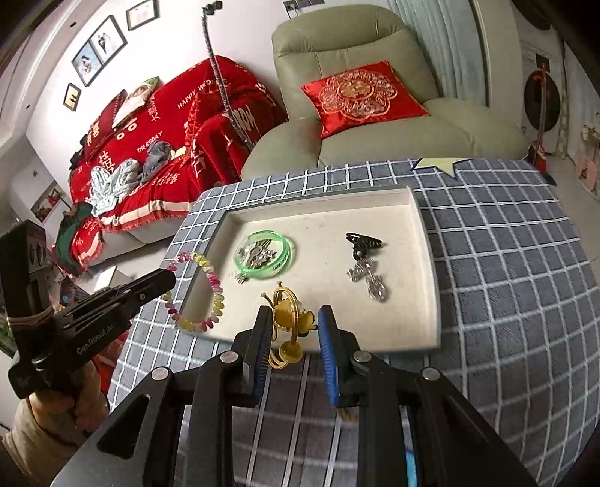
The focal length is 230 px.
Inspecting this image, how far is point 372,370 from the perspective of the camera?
0.218ft

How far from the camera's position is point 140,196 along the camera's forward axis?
3.595 feet

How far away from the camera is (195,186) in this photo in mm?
963

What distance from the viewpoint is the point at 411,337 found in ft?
0.633

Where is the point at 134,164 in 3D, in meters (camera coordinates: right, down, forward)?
(-1.173, -0.671, 1.298)

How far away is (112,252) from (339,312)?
1.920 meters

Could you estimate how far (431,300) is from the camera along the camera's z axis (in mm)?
189

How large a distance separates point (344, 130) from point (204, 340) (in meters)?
0.766

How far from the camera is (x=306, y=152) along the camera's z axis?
65.4cm

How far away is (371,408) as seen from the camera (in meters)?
0.050

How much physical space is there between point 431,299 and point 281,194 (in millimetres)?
314

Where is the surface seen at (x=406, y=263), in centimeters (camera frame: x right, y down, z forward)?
(12.9, 0.8, 24.2)

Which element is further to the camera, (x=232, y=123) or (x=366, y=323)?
(x=232, y=123)

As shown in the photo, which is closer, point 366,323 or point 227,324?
point 366,323

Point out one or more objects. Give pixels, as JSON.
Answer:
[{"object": "green bangle", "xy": [264, 255]}, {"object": "bracelet", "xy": [216, 296]}]

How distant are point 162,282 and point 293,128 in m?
0.799

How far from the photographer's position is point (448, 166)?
31.4cm

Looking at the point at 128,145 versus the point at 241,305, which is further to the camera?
the point at 128,145
